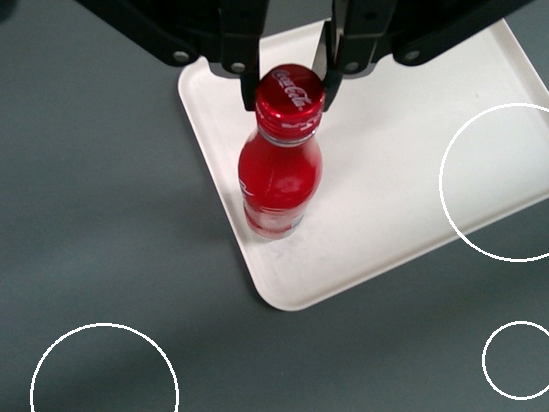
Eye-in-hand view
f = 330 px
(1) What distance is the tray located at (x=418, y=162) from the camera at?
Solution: 333 mm
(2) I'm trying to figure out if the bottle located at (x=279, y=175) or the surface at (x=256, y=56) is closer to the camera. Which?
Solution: The surface at (x=256, y=56)
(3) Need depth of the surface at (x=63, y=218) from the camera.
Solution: 299 mm
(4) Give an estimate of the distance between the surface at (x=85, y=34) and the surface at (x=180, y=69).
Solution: 107 mm
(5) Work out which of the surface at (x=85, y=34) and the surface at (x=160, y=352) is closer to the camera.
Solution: The surface at (x=160, y=352)
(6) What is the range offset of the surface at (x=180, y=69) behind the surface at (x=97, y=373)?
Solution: 67 mm
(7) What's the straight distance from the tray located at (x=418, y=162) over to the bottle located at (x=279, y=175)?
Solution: 215 mm
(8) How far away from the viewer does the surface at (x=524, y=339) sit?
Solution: 302 mm
